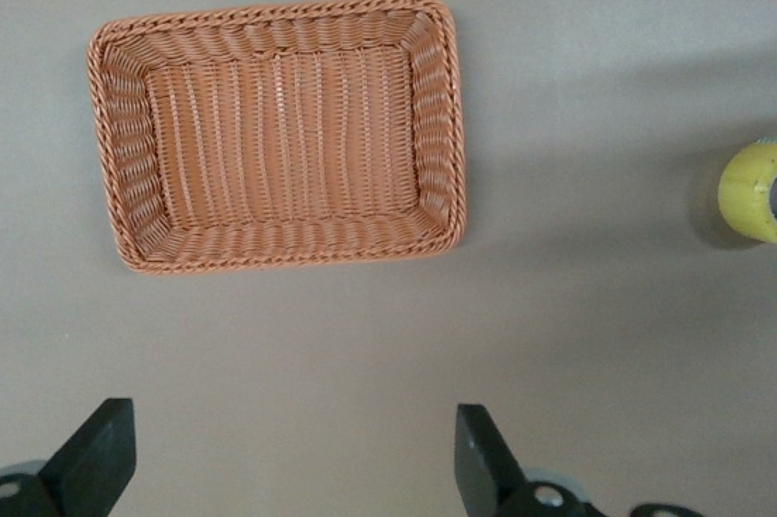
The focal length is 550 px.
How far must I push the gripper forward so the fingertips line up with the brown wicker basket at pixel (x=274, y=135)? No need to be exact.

0.42 meters

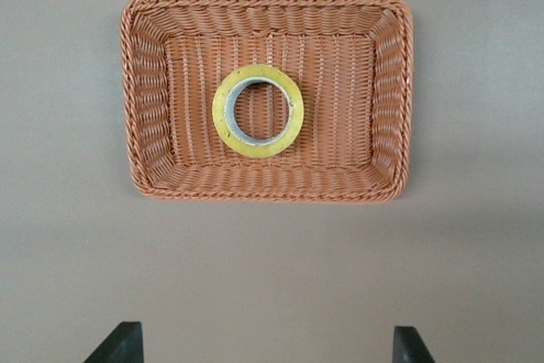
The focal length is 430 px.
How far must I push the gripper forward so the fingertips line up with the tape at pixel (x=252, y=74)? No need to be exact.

0.36 meters

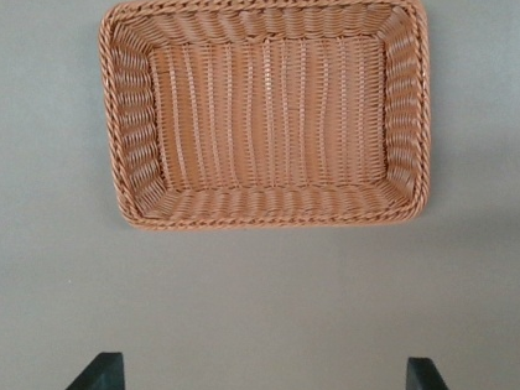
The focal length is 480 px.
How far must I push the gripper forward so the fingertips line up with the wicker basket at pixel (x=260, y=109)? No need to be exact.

0.42 meters

